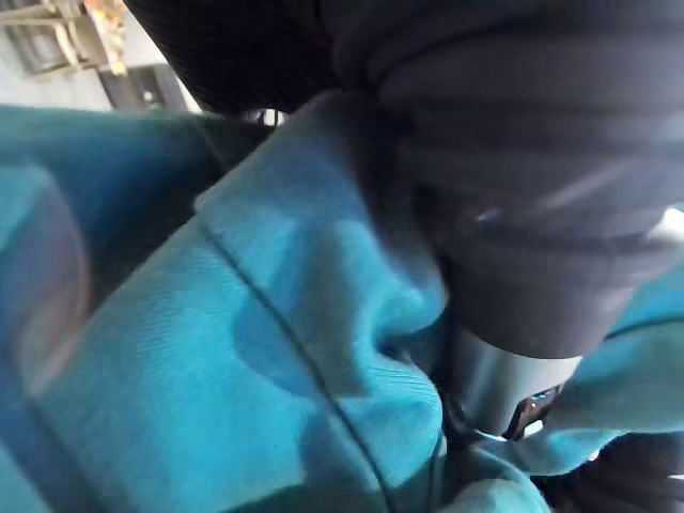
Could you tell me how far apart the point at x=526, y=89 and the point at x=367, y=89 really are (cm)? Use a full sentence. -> Between the point at x=526, y=89 and the point at x=367, y=89, the distance is 3.1 cm.
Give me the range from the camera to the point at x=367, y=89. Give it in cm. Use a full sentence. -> The point at x=367, y=89 is at a depth of 6.7 cm.
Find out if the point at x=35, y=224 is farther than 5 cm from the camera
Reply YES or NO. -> YES
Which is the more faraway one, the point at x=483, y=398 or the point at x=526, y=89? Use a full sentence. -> Comparing the point at x=526, y=89 and the point at x=483, y=398, the more distant object is the point at x=483, y=398.
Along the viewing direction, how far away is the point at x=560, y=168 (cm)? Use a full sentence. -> From where the picture was taken, the point at x=560, y=168 is about 5.3 cm away.
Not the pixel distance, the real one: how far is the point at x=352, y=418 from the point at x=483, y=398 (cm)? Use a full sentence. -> The real-world distance between the point at x=352, y=418 and the point at x=483, y=398 is approximately 3.2 cm.
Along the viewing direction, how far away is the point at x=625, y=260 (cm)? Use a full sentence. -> In this image, the depth of the point at x=625, y=260 is roughly 5.9 cm.
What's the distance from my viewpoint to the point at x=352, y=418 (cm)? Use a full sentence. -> The point at x=352, y=418 lies at roughly 6.4 cm from the camera.
